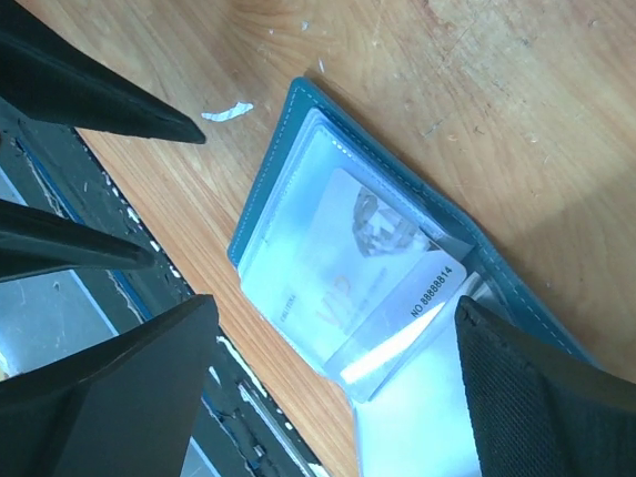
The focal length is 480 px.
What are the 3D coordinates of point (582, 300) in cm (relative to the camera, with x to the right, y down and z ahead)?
(7.6, 1.8, 13.3)

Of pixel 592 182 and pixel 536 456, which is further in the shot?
pixel 592 182

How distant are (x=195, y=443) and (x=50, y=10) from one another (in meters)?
0.289

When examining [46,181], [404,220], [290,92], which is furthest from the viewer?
[46,181]

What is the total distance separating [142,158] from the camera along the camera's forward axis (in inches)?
10.16

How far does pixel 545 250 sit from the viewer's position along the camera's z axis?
134 millimetres

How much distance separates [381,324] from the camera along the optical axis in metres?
0.167

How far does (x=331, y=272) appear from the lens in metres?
0.173

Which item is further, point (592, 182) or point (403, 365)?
point (403, 365)

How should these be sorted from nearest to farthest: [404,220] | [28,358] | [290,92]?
[404,220]
[290,92]
[28,358]

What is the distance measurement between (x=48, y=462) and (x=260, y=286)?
13.5cm

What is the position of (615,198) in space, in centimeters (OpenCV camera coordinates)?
(7.7, -1.0, 11.8)

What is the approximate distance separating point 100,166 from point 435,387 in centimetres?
23.7

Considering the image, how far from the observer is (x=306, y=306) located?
190mm

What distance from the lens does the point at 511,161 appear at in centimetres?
13.2

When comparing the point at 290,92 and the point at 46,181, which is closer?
the point at 290,92

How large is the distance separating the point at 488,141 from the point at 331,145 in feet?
0.158

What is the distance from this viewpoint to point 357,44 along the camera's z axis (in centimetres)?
15.1

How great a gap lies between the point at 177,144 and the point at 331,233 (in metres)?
0.108

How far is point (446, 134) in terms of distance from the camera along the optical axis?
0.142 meters

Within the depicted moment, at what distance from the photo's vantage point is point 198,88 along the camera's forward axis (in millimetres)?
209

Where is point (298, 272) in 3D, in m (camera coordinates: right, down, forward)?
(-0.007, 0.013, 0.186)

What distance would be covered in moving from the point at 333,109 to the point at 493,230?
6.4 cm
